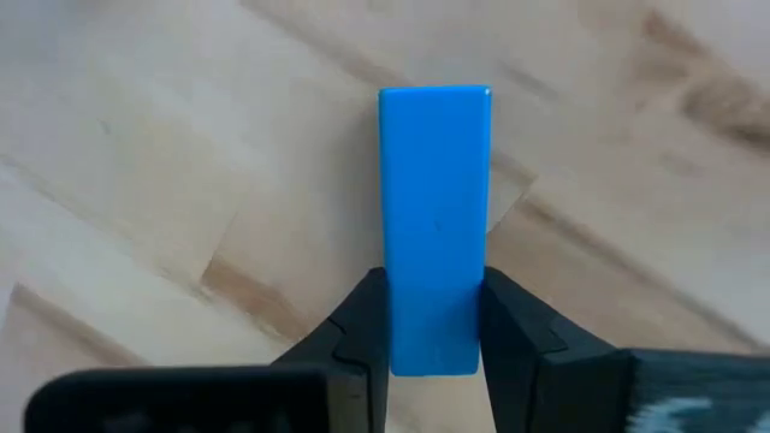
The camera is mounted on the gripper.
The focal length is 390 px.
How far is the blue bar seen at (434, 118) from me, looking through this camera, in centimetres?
8.0 centimetres
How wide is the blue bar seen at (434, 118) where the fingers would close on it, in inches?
0.9 inches
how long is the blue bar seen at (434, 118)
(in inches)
2.6 inches
